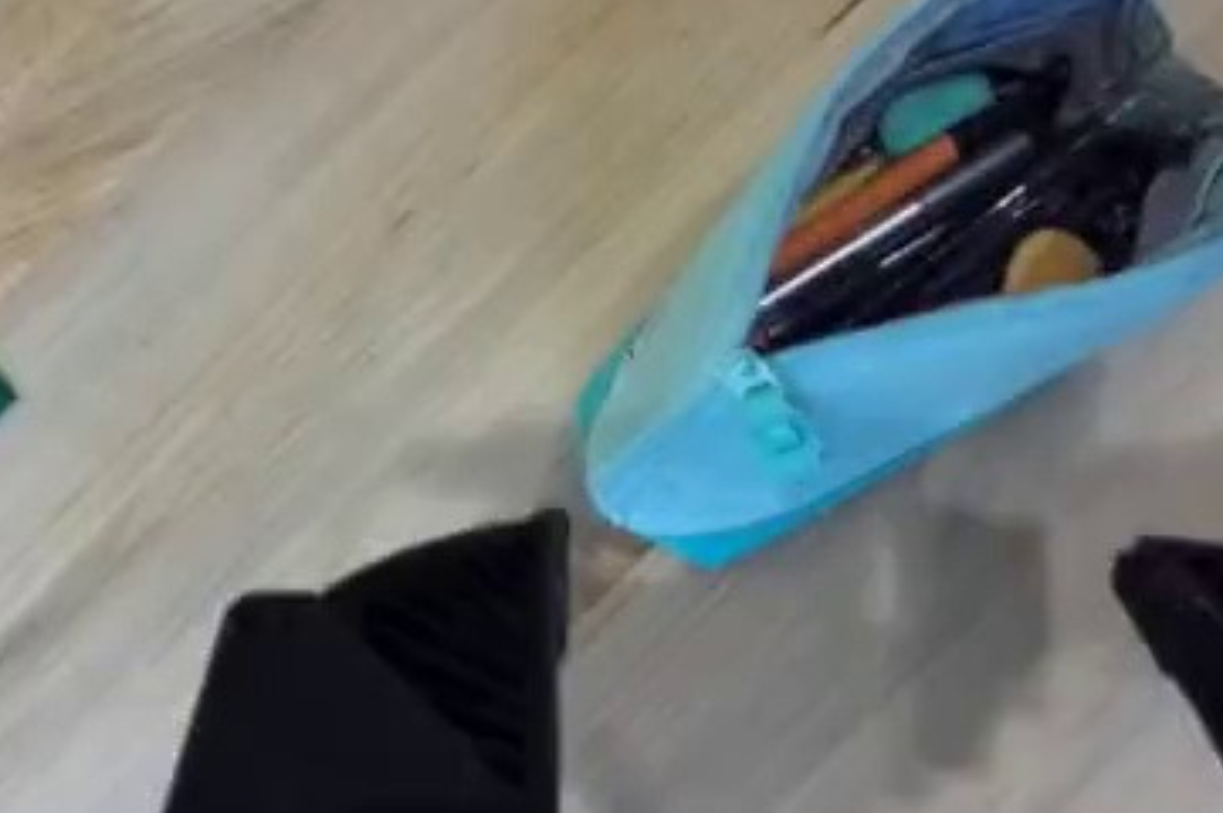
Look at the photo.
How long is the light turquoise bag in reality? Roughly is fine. 220 mm
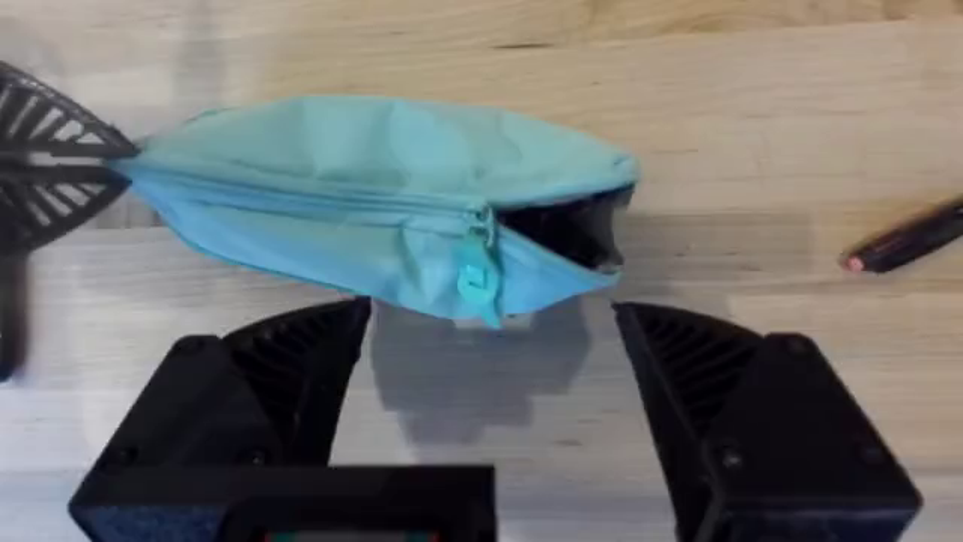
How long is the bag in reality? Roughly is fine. 194 mm
